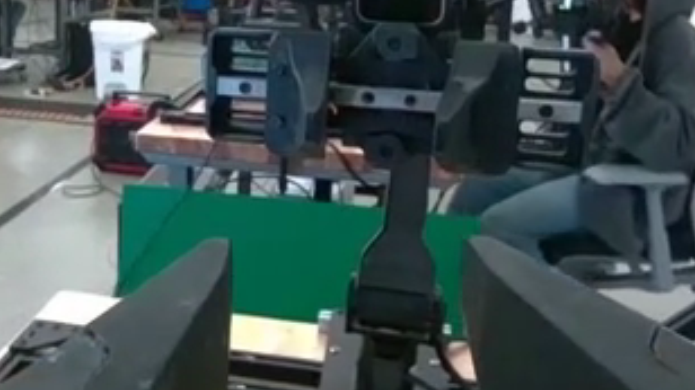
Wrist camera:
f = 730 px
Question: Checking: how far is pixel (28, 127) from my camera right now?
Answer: ~470.9 centimeters.

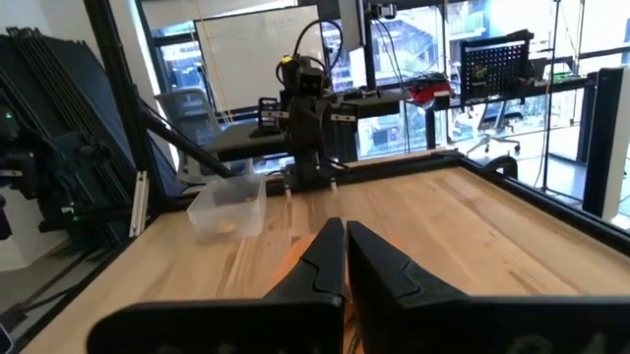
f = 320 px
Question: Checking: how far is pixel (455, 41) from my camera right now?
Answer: ~354.0 centimeters.

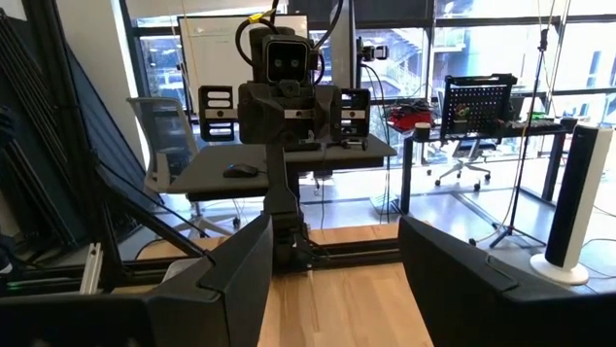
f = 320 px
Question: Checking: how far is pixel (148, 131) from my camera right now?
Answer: ~220.1 centimeters.

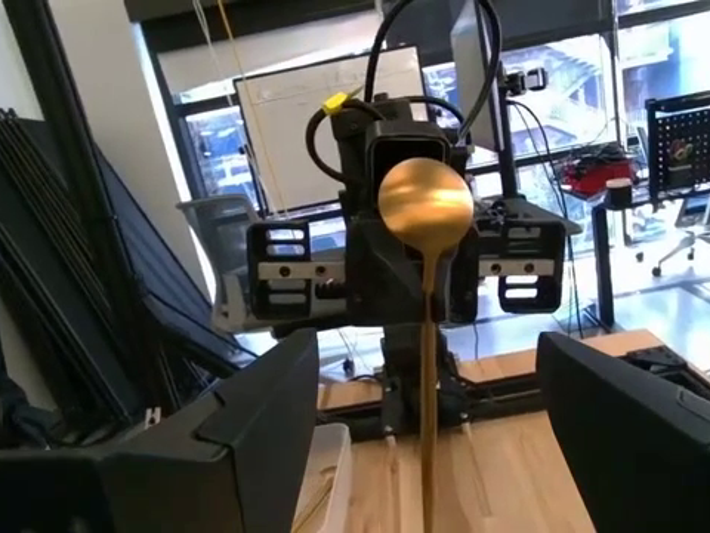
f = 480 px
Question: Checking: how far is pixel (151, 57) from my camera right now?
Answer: ~338.2 centimeters.

